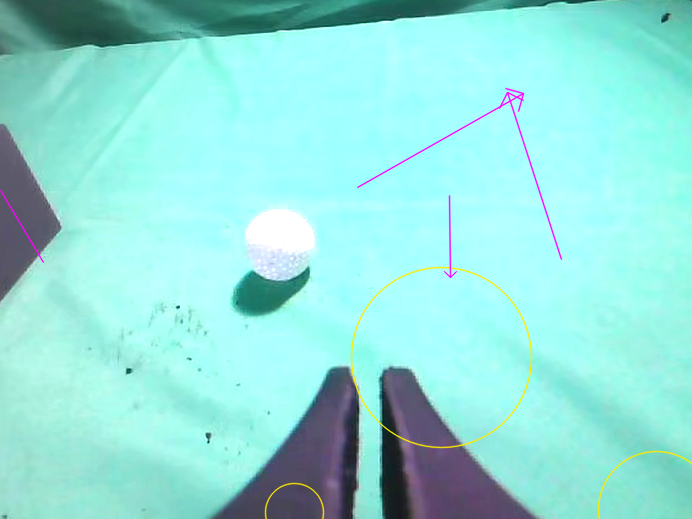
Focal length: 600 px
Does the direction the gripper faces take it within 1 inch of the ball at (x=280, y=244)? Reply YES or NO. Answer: NO
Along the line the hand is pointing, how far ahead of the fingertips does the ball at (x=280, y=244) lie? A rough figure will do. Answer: Around 8 inches forward.
